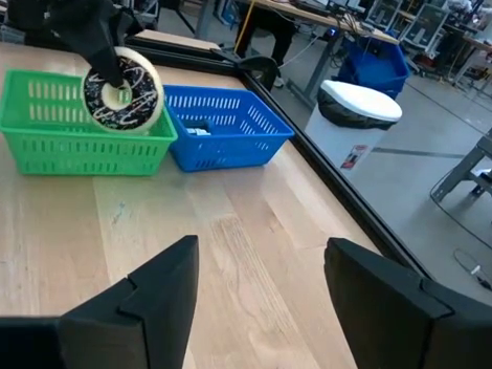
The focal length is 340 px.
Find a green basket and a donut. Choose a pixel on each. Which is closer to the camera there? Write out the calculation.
Green basket: at (60, 145), depth ≈ 29.0 cm
Donut: at (125, 108), depth ≈ 32.9 cm
Depths: 29.0 < 32.9
Answer: green basket
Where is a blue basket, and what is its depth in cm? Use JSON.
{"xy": [218, 103], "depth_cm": 46.6}
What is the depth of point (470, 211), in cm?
249.7
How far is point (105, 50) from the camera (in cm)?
31.3
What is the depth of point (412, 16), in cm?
478.4
